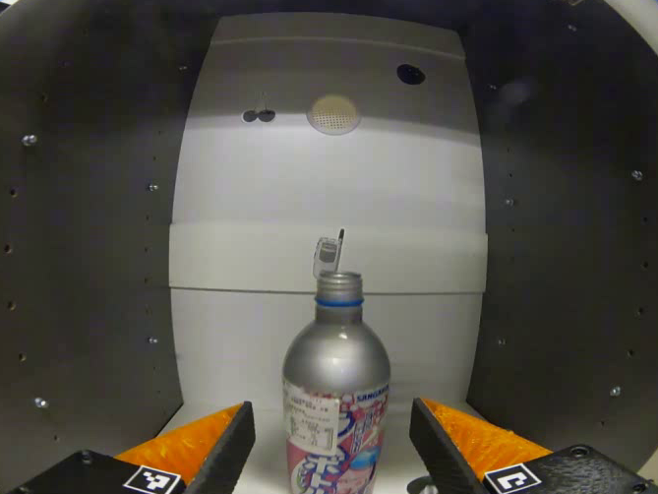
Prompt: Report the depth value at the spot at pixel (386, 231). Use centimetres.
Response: 30.8 cm

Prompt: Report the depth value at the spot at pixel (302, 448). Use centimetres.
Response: 13.8 cm

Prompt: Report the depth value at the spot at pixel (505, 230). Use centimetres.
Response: 27.6 cm

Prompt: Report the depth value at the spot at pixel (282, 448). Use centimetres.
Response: 22.9 cm

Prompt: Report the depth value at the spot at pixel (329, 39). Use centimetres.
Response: 32.6 cm

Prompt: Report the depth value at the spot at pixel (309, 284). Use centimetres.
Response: 29.9 cm

